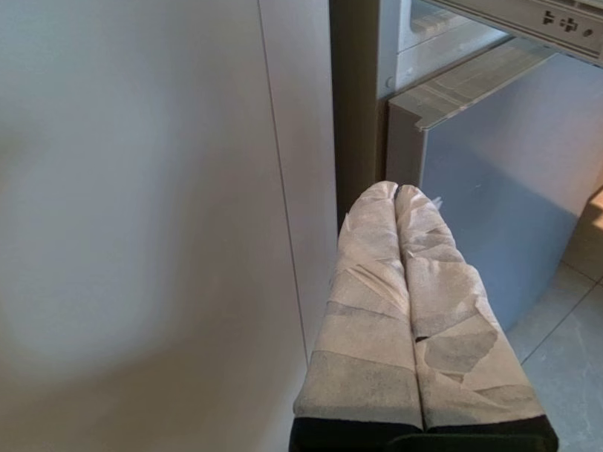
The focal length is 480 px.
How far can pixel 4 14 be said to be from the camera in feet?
0.860

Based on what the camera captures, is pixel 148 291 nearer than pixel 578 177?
Yes

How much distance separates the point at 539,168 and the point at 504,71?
23.8 centimetres

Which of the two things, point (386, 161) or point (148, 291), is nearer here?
point (148, 291)

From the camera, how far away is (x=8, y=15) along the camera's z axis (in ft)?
0.864

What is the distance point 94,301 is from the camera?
399mm

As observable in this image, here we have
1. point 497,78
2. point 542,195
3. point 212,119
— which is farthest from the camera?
point 542,195

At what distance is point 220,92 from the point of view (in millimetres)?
369

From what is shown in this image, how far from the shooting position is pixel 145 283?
422 mm

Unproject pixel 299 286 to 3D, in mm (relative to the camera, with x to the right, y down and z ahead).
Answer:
(-2, 71, 586)

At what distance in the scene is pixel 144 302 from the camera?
0.433m

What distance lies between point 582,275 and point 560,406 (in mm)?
395

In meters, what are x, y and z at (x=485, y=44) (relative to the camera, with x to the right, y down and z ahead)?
(0.204, -0.202, 0.525)

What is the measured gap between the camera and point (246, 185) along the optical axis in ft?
1.438

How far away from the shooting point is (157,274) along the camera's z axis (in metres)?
0.426

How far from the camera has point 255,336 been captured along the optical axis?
1.896 feet

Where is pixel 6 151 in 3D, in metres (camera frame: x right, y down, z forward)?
(-0.169, -0.043, 0.298)

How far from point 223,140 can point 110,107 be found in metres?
0.095

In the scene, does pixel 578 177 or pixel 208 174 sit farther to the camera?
pixel 578 177

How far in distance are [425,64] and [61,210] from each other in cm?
35.3

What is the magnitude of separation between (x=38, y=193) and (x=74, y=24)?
107mm

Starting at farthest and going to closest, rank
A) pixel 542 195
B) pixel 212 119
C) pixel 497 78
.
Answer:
pixel 542 195 → pixel 497 78 → pixel 212 119

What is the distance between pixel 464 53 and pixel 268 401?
1.695 ft
